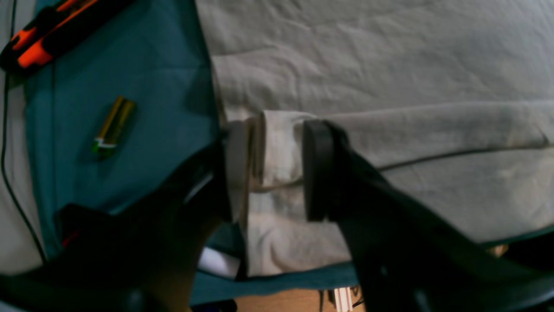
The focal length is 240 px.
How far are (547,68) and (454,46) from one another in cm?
9.4

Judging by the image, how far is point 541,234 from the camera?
0.21 metres

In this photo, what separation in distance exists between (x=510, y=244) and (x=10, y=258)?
434 mm

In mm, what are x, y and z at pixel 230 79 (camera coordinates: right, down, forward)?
(-45, -68, 203)

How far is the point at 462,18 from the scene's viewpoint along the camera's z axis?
0.21 meters

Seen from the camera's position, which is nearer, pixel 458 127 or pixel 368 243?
pixel 368 243

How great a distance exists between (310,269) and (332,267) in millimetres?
19

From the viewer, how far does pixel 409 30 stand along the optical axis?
212mm

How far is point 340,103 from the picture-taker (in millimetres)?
206

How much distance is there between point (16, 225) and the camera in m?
0.19

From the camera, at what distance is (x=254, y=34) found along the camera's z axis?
207 millimetres

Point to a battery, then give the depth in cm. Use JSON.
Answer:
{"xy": [113, 126], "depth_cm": 19.1}

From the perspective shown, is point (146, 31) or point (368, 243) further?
point (146, 31)

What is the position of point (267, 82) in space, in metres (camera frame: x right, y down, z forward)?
(-0.012, -0.066, 0.204)

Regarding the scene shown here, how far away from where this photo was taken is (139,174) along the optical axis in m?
0.20

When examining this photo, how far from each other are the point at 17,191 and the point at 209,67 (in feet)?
0.64

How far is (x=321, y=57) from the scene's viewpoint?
0.682ft
